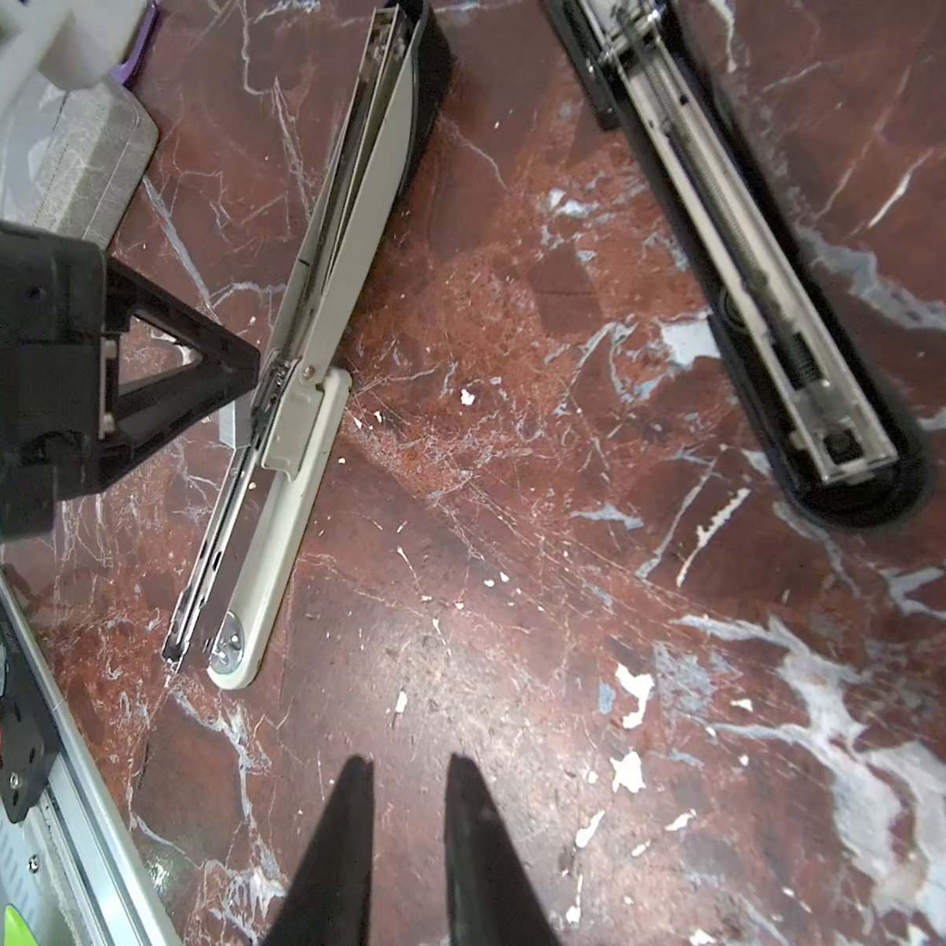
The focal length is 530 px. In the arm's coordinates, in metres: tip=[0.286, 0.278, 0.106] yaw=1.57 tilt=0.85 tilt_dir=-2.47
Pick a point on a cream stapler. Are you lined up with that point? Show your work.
Cream stapler: at (299, 425)
Going straight down, the gripper lands at: (569, 683)
Gap right in the image ≈ -0.105 m
Gap up in the image ≈ 0.092 m
Image right, in the arm's axes = (cos(yaw), sin(yaw)) = (cos(1.57), sin(1.57)) = (0.001, 1.000)
Image up, in the arm's axes = (-sin(yaw), cos(yaw)) = (-1.000, 0.001)
Move = gap right × image right + gap up × image up = -0.105 × (0.001, 1.000) + 0.092 × (-1.000, 0.001) = (-0.092, -0.105) m
Goal = tip + move = (0.286, 0.278) + (-0.092, -0.105) = (0.194, 0.173) m
Distance to move = √((-0.092)² + (-0.105)²) = 0.140 m
Lined up (within 0.02 m)? 0.140 ≥ 0.02, so no
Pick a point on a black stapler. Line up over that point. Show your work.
Black stapler: at (755, 271)
Going straight down, the gripper lands at: (569, 683)
Gap right in the image ≈ 0.061 m
Gap up in the image ≈ 0.102 m
Image right, in the arm's axes = (cos(yaw), sin(yaw)) = (cos(1.57), sin(1.57)) = (0.001, 1.000)
Image up, in the arm's axes = (-sin(yaw), cos(yaw)) = (-1.000, 0.001)
Move = gap right × image right + gap up × image up = 0.061 × (0.001, 1.000) + 0.102 × (-1.000, 0.001) = (-0.102, 0.061) m
Goal = tip + move = (0.286, 0.278) + (-0.102, 0.061) = (0.184, 0.339) m
Distance to move = √((-0.102)² + 0.061²) = 0.119 m
Already lined up (within 0.02 m)? 0.119 ≥ 0.02, so no
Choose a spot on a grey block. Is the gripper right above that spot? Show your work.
Grey block: at (90, 154)
Going straight down, the gripper lands at: (569, 683)
Gap right in the image ≈ -0.275 m
Gap up in the image ≈ 0.277 m
Image right, in the arm's axes = (cos(yaw), sin(yaw)) = (cos(1.57), sin(1.57)) = (0.001, 1.000)
Image up, in the arm's axes = (-sin(yaw), cos(yaw)) = (-1.000, 0.001)
Move = gap right × image right + gap up × image up = -0.275 × (0.001, 1.000) + 0.277 × (-1.000, 0.001) = (-0.277, -0.275) m
Goal = tip + move = (0.286, 0.278) + (-0.277, -0.275) = (0.009, 0.003) m
Distance to move = √((-0.277)² + (-0.275)²) = 0.390 m
Lined up (within 0.02 m)? 0.390 ≥ 0.02, so no
